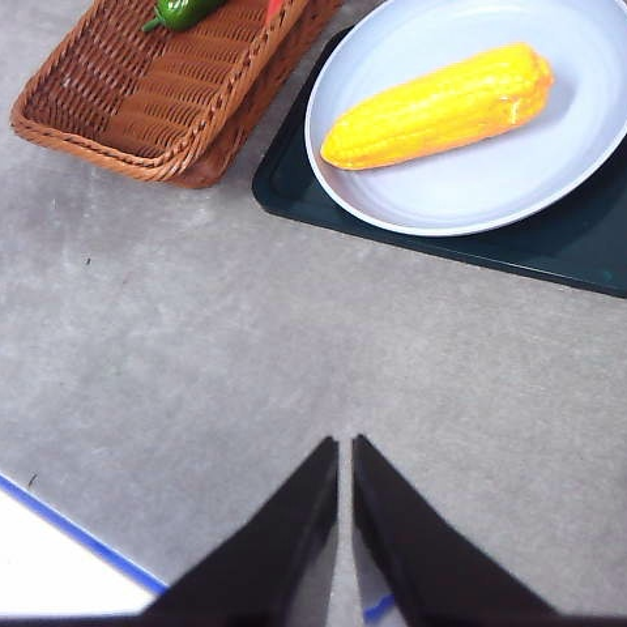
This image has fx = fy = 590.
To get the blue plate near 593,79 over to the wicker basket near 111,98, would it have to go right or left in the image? left
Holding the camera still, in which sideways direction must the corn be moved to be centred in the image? left
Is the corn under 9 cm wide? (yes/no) Yes
